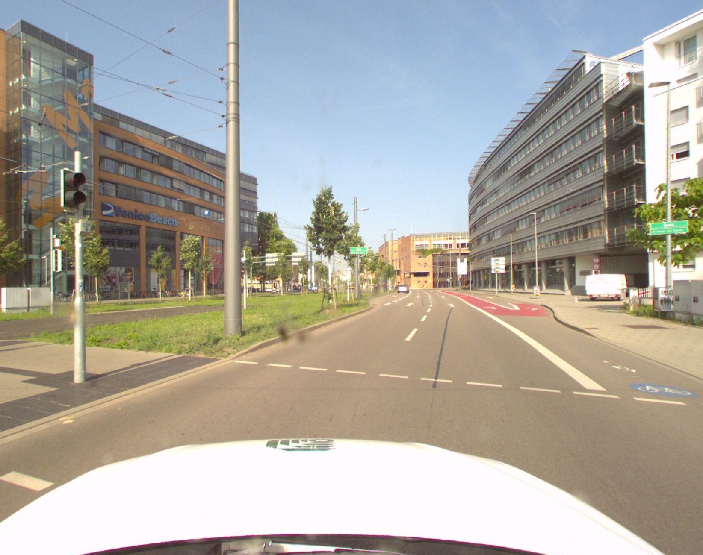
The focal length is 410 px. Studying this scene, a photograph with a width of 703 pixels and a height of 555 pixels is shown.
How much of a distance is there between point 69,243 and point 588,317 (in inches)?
1114

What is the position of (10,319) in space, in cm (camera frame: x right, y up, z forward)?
(-1537, -188, 1663)

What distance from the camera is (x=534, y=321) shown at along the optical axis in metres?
17.6

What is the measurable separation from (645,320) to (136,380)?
17.1 m

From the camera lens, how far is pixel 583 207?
46784mm

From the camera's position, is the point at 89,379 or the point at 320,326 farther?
the point at 320,326

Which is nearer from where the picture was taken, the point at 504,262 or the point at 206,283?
the point at 504,262

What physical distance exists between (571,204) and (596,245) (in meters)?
6.88

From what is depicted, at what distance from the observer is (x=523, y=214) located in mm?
62954

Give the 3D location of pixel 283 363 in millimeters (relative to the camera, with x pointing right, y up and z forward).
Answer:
(-1326, -1600, 7661)

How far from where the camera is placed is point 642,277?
47.9 meters

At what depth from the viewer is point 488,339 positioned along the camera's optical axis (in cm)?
1182

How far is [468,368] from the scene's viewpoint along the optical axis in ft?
25.6

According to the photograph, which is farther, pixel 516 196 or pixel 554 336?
pixel 516 196

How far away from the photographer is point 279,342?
10.3m

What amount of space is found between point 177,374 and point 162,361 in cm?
121

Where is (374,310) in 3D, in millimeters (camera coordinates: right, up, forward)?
(1096, -1808, 23179)

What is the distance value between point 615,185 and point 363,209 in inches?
930

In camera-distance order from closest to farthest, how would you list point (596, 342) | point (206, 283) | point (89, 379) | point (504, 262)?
1. point (89, 379)
2. point (596, 342)
3. point (504, 262)
4. point (206, 283)

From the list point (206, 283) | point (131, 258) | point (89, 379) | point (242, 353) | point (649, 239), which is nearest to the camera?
point (89, 379)

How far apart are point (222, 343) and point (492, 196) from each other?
75.9 m

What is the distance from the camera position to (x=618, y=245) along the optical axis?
40.6 metres

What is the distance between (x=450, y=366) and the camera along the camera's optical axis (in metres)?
7.89
